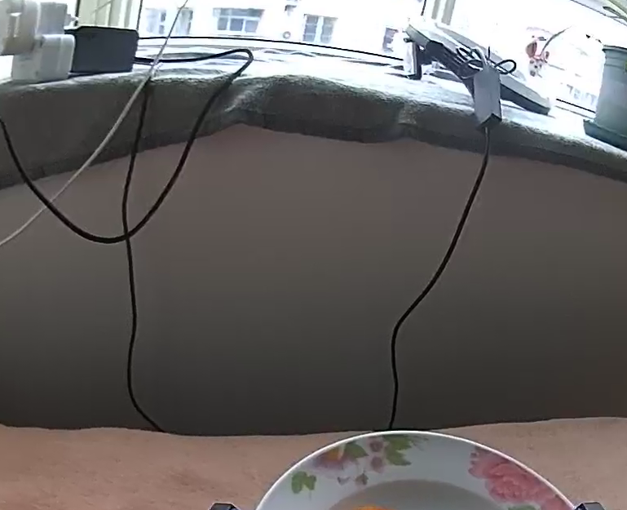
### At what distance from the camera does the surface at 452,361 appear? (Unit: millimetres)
Depth: 451 millimetres.

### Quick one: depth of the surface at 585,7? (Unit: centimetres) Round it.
It's about 103 centimetres away.

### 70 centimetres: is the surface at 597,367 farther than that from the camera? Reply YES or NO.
NO.

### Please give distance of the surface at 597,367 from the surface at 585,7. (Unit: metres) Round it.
1.01 metres

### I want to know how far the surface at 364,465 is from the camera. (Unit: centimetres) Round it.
Somewhere near 24 centimetres.

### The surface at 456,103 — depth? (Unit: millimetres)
389 millimetres.

